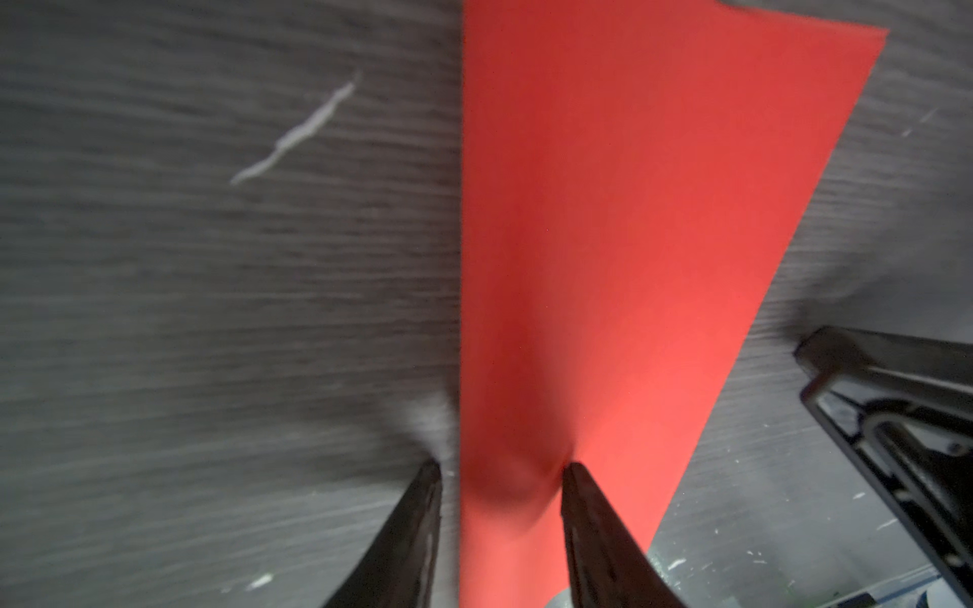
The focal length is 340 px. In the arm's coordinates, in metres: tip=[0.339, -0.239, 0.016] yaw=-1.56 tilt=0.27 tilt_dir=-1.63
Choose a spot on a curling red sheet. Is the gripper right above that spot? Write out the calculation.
Curling red sheet: pixel (606, 264)
Where the gripper would land: (491, 481)
Offset right in the picture ~ 0.026 m
Offset up in the picture ~ 0.059 m
Picture right, in the arm's axes = (cos(yaw), sin(yaw)) = (cos(-1.56), sin(-1.56)) = (0.011, -1.000)
Picture up, in the arm's axes = (-sin(yaw), cos(yaw)) = (1.000, 0.011)
Move = offset right * picture right + offset up * picture up = 0.026 * (0.011, -1.000) + 0.059 * (1.000, 0.011) = (0.059, -0.025) m
Target = tip + move = (0.339, -0.239) + (0.059, -0.025) = (0.398, -0.264) m
Distance to move = sqrt(0.059**2 + (-0.025)**2) = 0.064 m
Lined up (within 0.02 m)? 0.064 >= 0.02, so no
